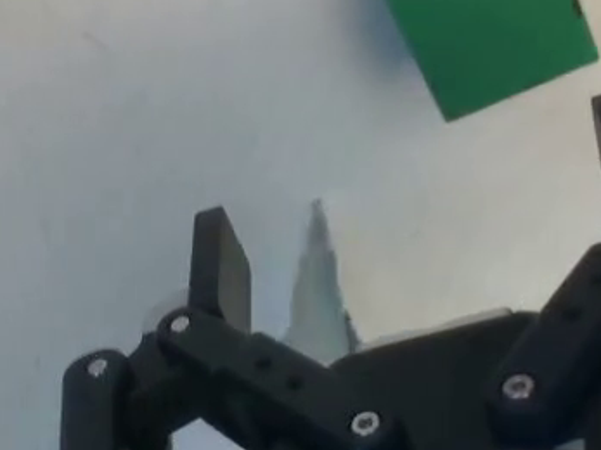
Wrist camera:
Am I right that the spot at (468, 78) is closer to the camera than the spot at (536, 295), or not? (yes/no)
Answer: yes
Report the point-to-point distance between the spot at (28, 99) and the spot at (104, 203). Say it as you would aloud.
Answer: five centimetres
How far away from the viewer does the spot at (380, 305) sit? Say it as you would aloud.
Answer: forty-five centimetres
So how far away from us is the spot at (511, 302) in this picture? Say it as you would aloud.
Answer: forty-five centimetres
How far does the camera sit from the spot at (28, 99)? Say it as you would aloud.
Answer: thirty-nine centimetres
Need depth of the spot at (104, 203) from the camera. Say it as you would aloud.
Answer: forty-two centimetres
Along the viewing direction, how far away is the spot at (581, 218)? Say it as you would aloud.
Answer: forty-two centimetres
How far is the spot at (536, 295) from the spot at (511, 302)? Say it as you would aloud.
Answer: one centimetre
